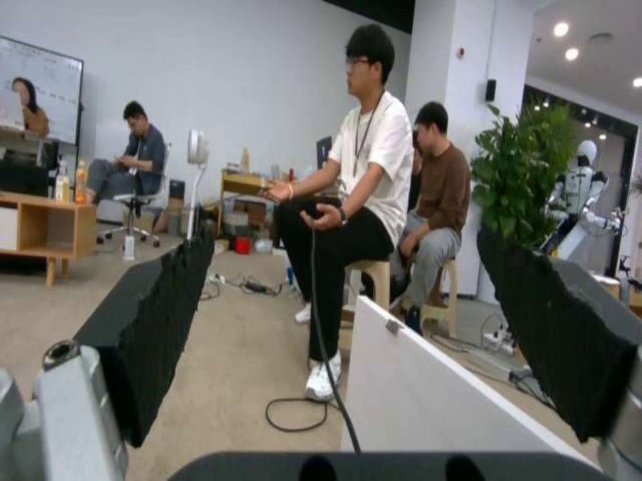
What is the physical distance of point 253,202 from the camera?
5024 mm

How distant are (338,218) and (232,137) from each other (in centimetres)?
430.4

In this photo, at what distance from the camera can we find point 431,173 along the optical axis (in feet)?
8.178

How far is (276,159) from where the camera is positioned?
5.397m

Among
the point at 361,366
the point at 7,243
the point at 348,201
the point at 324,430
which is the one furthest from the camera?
the point at 7,243

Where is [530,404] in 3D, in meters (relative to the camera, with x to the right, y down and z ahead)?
(0.974, 0.594, 1.524)

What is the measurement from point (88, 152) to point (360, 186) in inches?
192.56

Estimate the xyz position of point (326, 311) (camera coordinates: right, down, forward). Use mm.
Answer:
(12, 231, 1350)

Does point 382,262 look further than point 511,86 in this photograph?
No

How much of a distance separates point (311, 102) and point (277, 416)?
191.13 inches

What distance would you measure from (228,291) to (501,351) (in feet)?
6.607

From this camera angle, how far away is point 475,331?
2.619m

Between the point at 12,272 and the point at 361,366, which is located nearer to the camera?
the point at 361,366

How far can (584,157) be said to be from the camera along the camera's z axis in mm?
3679

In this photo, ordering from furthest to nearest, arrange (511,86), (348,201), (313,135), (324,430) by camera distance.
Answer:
(313,135)
(511,86)
(348,201)
(324,430)

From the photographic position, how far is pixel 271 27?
5213mm

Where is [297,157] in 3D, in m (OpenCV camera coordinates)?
(-0.438, -1.010, 5.497)

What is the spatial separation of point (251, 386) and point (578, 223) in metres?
3.463

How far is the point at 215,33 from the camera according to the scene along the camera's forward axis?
16.405 feet

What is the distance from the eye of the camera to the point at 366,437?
2.661ft

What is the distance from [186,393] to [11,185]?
75.82 inches

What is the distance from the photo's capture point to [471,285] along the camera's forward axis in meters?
3.782

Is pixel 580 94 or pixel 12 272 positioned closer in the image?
pixel 12 272
